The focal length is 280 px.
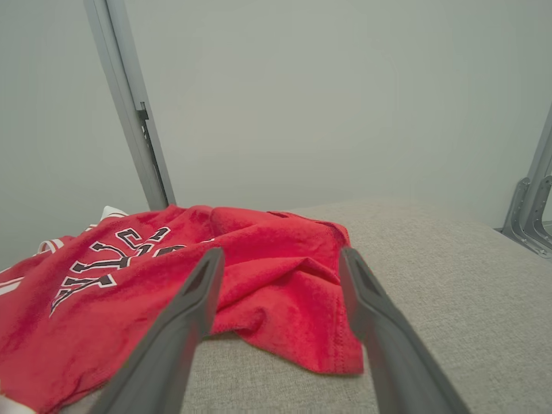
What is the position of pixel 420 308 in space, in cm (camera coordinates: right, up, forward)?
(11.3, -8.0, 21.6)

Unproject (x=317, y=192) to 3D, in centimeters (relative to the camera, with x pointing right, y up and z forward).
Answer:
(10.7, 3.5, 75.0)

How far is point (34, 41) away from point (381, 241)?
0.708 m

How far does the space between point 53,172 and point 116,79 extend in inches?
10.16

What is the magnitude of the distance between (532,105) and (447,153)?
243mm

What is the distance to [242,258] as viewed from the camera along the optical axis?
24.7 cm

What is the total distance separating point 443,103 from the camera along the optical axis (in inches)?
27.36

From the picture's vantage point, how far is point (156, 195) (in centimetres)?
70.2

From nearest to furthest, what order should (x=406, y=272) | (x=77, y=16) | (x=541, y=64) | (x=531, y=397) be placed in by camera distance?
(x=531, y=397) → (x=406, y=272) → (x=77, y=16) → (x=541, y=64)

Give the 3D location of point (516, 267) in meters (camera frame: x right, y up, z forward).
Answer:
(0.233, -0.059, 0.266)

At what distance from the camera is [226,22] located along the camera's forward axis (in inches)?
22.66

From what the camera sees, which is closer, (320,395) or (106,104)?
(320,395)

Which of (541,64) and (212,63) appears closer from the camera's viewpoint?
(212,63)

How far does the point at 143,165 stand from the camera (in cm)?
66.6

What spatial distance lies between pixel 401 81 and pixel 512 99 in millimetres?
308

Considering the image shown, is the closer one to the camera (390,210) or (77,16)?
(390,210)

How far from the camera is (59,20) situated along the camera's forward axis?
1.750ft

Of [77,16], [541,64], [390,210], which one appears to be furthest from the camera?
[541,64]

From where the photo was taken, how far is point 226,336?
0.648 ft

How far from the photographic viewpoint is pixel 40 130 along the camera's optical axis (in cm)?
60.0

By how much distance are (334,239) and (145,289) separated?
0.165 m

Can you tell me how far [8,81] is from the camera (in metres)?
0.555

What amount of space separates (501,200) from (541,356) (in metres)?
0.835
